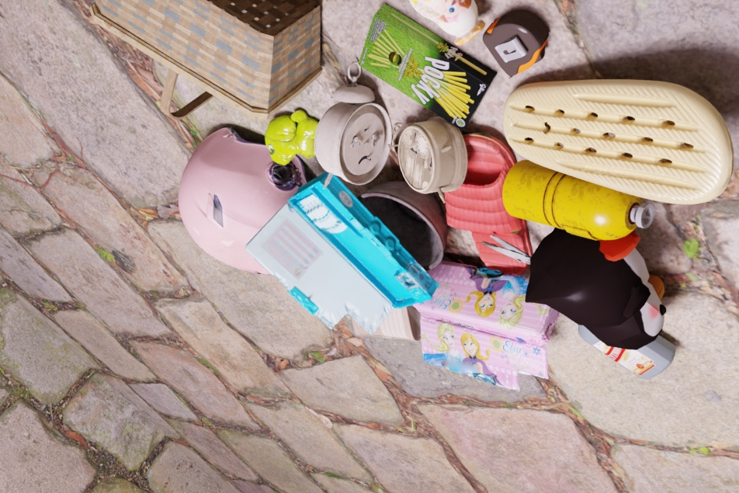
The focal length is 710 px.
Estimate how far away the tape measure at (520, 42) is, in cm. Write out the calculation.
Opposite edges: (493, 57), (545, 21)
Real span across the view ≈ 6.4 cm
Span in pixels = √((545 − 493)² + (57 − 21)²) = 63 px
Depth = focal length × real span / span in pixels = 710 × 6.4 / 63 = 72.1 cm
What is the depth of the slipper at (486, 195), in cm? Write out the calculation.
Opposite edges: (476, 133), (501, 271)
Real span across the view ≈ 18.0 cm
Span in pixels = √((501 − 476)² + (271 − 133)²) = 140 px
Depth = focal length × real span / span in pixels = 710 × 18.0 / 140 = 91.3 cm
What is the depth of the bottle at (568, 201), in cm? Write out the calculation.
Opposite edges: (504, 178), (648, 226)
Real span across the view ≈ 16.7 cm
Span in pixels = √((648 − 504)² + (226 − 178)²) = 152 px
Depth = focal length × real span / span in pixels = 710 × 16.7 / 152 = 78.0 cm
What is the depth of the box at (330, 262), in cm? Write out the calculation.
Opposite edges: (303, 185), (419, 303)
Real span across the view ≈ 23.1 cm
Span in pixels = √((419 − 303)² + (303 − 185)²) = 165 px
Depth = focal length × real span / span in pixels = 710 × 23.1 / 165 = 99.4 cm
